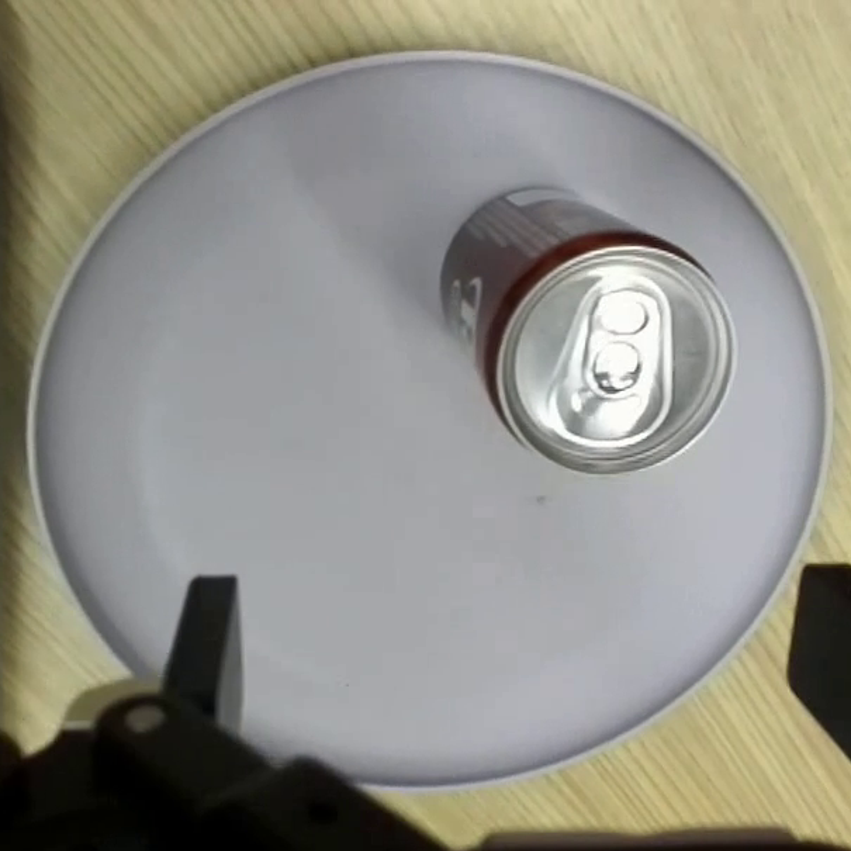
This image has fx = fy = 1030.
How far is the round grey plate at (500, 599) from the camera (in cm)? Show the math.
Physical span ~ 26.5 cm
Opposite edges: (107, 216), (760, 612)
Span in the image = sqrt((760 - 107)**2 + (612 - 216)**2) = 764 px
Distance = focal length * physical span / span in the image = 1030 * 26.5 / 764 = 35.7 cm
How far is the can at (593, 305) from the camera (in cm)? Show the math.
Physical span ~ 5.3 cm
Opposite edges: (525, 443), (633, 227)
Span in the image = sqrt((633 - 525)**2 + (443 - 227)**2) = 241 px
Distance = focal length * physical span / span in the image = 1030 * 5.3 / 241 = 22.7 cm
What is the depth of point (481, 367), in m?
0.246
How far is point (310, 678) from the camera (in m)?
0.392
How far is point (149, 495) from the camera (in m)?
0.361
